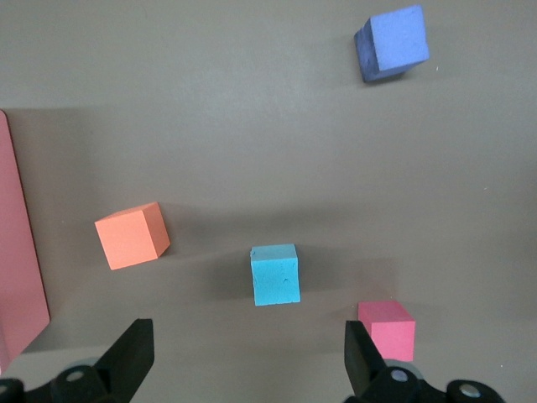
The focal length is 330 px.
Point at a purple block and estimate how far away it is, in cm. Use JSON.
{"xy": [393, 42], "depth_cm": 35.8}
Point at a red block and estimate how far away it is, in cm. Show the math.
Location: (386, 328)
Edge pixels: (386, 300), (386, 358)
Apparent size = 358 - 300 = 58 px
Physical size: about 7.8 cm
Depth = focal length * physical size / apparent size = 330 * 7.8 / 58 = 44.4 cm
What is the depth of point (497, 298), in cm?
48.8
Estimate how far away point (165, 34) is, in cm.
40.2
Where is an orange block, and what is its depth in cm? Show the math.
Location: (132, 235)
Edge pixels: (103, 245), (165, 227)
Apparent size = sqrt((165 - 103)^2 + (245 - 227)^2) = 65 px
Physical size: about 7.9 cm
Depth = focal length * physical size / apparent size = 330 * 7.9 / 65 = 40.1 cm
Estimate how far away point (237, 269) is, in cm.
46.3
